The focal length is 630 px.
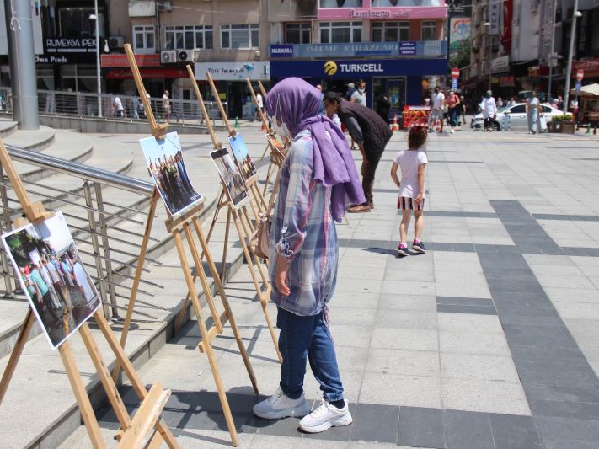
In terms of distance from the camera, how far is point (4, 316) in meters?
4.30

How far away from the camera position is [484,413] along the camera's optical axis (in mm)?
3828

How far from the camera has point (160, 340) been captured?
15.6 feet

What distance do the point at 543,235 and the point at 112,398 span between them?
23.6ft

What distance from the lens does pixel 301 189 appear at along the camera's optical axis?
331cm

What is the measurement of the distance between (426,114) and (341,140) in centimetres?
2307

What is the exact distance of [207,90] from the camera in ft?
141

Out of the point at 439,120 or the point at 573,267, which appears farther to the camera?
the point at 439,120

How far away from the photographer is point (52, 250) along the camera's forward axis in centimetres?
242

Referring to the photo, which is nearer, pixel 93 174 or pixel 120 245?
pixel 93 174

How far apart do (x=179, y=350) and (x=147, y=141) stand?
1.86m

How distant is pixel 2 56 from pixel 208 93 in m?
15.1

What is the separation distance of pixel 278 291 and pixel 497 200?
27.6 ft

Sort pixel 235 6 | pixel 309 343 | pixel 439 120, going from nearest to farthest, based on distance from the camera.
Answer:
pixel 309 343
pixel 439 120
pixel 235 6

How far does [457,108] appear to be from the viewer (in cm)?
3317

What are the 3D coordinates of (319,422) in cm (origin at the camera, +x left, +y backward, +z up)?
(-12, -362, -114)

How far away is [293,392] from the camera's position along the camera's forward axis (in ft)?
12.4

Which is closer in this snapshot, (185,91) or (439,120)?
(439,120)

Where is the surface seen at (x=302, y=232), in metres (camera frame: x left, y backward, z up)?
(-0.02, -3.30, -0.04)

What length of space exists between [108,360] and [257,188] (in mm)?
2565

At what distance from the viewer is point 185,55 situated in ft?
134

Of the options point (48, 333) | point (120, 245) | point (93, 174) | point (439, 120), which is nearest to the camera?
point (48, 333)

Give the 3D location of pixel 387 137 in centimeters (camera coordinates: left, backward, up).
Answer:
(-132, -946, 130)
